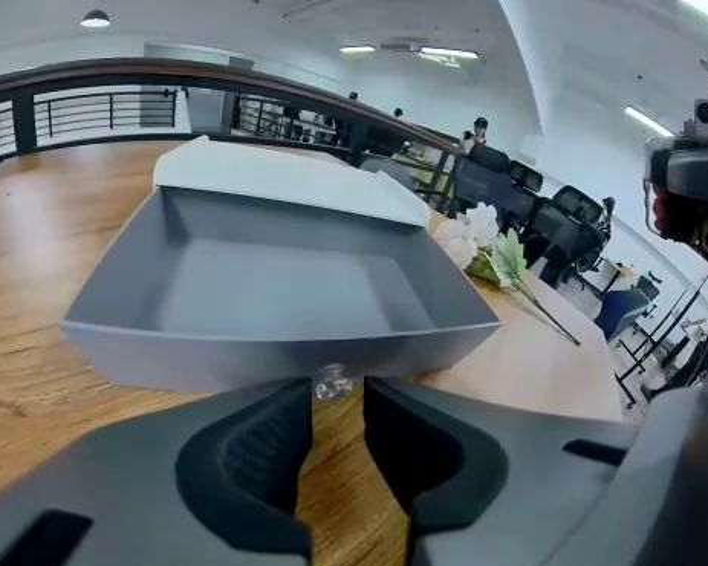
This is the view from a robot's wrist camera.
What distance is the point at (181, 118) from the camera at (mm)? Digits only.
3267

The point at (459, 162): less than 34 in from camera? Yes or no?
No

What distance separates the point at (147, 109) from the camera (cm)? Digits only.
310.3

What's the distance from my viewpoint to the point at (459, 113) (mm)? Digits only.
4193

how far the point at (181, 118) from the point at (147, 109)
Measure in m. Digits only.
1.092

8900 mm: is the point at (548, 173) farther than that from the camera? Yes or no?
No

